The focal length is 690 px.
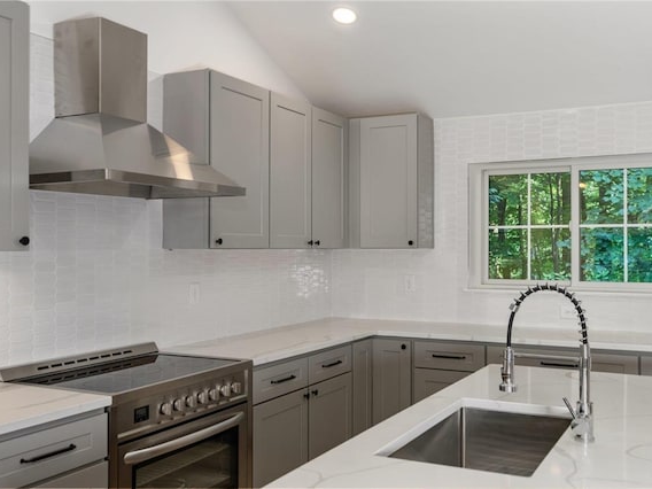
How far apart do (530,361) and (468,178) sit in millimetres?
1432

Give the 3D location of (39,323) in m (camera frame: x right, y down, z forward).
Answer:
(-1.26, 0.35, 3.05)

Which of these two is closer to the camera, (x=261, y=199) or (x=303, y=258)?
(x=261, y=199)

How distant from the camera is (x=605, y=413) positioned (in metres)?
2.14

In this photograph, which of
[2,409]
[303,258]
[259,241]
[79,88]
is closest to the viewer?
[2,409]

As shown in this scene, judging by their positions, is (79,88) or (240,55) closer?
(79,88)

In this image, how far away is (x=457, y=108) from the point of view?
15.8 feet

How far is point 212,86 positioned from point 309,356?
1574 millimetres

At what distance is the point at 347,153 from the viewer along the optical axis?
16.2 feet

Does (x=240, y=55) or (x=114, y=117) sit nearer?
(x=114, y=117)

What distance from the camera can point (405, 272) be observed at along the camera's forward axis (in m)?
5.09

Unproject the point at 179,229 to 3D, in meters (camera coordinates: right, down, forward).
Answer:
(-0.77, -0.08, 3.62)

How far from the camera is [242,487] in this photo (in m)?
3.28

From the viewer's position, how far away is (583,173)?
182 inches

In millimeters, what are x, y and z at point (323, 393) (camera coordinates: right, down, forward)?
(-17, 883, 4080)

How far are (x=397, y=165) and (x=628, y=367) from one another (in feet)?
6.53

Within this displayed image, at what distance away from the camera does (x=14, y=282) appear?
2.94 metres

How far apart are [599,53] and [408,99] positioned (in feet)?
4.37

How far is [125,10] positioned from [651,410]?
9.78ft

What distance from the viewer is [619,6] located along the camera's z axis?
3.58 m

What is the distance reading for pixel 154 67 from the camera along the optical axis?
3.67 m

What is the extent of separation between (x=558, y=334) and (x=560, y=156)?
1.21m

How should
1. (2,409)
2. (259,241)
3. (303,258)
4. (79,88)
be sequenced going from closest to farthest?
(2,409) → (79,88) → (259,241) → (303,258)
